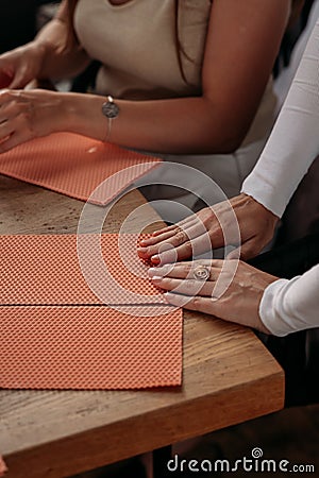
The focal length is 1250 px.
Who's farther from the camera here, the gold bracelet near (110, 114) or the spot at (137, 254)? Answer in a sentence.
Of the gold bracelet near (110, 114) and the spot at (137, 254), the more remote from the camera is the gold bracelet near (110, 114).
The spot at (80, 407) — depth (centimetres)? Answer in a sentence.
The estimated depth of the spot at (80, 407) from the camera is 123.0 centimetres.
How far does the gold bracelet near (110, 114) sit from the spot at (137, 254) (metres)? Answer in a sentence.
Going straight from the spot at (137, 254) to the gold bracelet near (110, 114) covers 0.327 metres.
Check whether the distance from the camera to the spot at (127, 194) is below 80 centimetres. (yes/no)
no
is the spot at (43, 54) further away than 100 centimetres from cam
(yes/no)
yes
